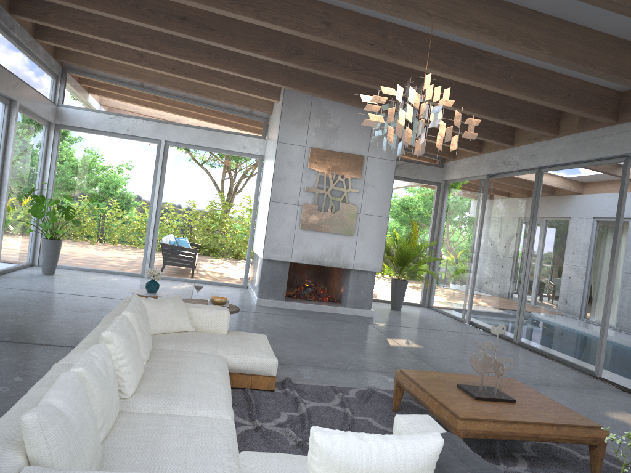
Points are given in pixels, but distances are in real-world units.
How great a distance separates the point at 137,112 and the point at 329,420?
8.30 m

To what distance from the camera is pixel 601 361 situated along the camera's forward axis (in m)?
6.70

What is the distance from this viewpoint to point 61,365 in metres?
2.73

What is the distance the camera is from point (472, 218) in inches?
403

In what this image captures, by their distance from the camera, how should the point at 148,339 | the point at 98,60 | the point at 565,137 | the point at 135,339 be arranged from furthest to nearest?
the point at 98,60
the point at 565,137
the point at 148,339
the point at 135,339

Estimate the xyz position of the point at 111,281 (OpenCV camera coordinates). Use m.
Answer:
(-3.55, 0.78, 9.51)

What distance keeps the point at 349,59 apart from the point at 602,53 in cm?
308

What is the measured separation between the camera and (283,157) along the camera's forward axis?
350 inches

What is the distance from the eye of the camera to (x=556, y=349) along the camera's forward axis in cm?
755

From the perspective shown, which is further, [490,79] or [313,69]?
[313,69]

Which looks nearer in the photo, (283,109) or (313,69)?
(313,69)

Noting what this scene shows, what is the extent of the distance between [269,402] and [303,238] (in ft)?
16.4

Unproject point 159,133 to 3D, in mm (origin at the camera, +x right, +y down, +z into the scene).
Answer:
(-3007, -1975, 10519)

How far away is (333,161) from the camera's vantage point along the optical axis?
9012 millimetres

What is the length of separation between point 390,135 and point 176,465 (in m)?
2.27

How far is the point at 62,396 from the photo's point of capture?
78.7 inches

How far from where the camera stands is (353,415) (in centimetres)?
411

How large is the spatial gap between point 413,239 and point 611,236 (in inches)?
165

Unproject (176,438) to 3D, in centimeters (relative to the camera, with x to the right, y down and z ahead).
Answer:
(-65, 94, 256)

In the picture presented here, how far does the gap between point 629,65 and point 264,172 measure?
6.62 metres

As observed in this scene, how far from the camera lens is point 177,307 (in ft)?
15.8

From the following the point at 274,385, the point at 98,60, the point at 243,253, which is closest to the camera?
the point at 274,385

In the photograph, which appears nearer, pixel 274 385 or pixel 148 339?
pixel 148 339
